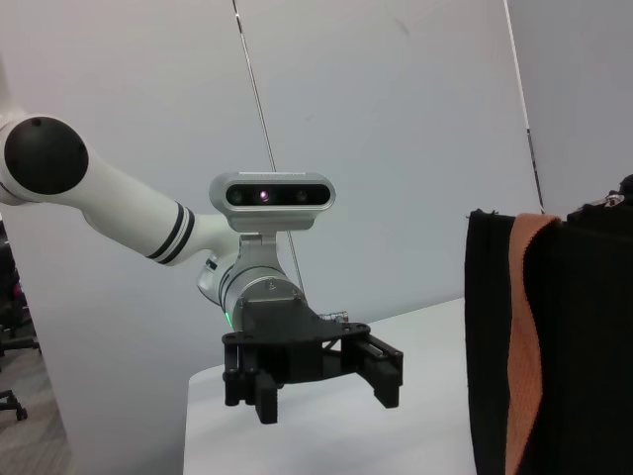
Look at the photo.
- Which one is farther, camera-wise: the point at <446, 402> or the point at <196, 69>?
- the point at <196, 69>
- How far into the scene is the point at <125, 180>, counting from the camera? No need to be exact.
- roughly 59 centimetres
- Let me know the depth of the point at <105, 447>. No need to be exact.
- roughly 97 centimetres
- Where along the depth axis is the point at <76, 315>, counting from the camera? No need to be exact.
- roughly 94 centimetres
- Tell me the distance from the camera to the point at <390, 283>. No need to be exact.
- roughly 100 centimetres
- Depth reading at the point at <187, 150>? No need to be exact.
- roughly 91 centimetres
